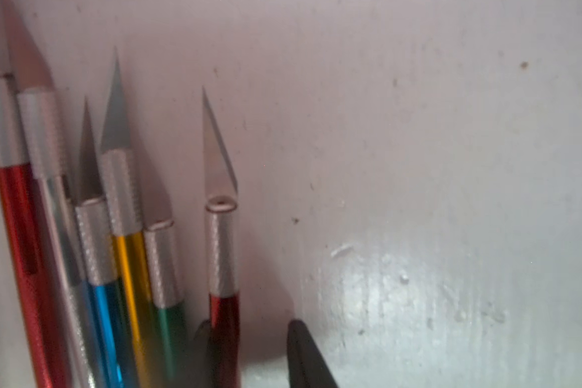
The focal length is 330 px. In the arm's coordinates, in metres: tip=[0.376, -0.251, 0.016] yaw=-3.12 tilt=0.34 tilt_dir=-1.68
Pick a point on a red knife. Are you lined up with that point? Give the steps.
Red knife: at (223, 324)
Where the gripper would land: (250, 337)
Gap right in the image ≈ -0.008 m
Gap up in the image ≈ 0.008 m
Image right, in the arm's axes = (cos(yaw), sin(yaw)) = (cos(-3.12), sin(-3.12)) = (-1.000, -0.022)
Image up, in the arm's axes = (-sin(yaw), cos(yaw)) = (0.022, -1.000)
Move = gap right · image right + gap up · image up = -0.008 · (-1.000, -0.022) + 0.008 · (0.022, -1.000) = (0.008, -0.008) m
Target = tip + move = (0.376, -0.251) + (0.008, -0.008) = (0.384, -0.259) m
Length of the move = √(0.008² + (-0.008)²) = 0.011 m
Lined up (within 0.02 m)? 0.011 < 0.02, so yes
